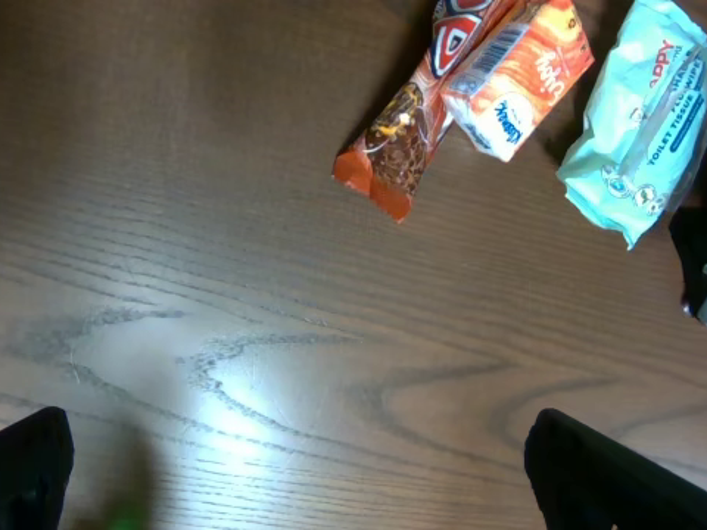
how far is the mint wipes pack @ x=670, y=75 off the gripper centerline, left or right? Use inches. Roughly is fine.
It comes to 8 in to the right.
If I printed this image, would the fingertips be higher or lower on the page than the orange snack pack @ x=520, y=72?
The fingertips are lower in the image.
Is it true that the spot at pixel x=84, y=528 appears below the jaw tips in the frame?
Yes.
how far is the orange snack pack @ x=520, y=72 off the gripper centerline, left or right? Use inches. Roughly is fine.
It comes to 4 in to the right.
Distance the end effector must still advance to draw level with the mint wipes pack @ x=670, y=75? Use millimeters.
Roughly 198 mm.
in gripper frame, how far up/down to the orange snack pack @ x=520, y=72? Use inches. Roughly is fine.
The gripper should go 2 in up.
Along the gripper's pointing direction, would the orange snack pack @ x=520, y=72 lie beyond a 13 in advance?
no
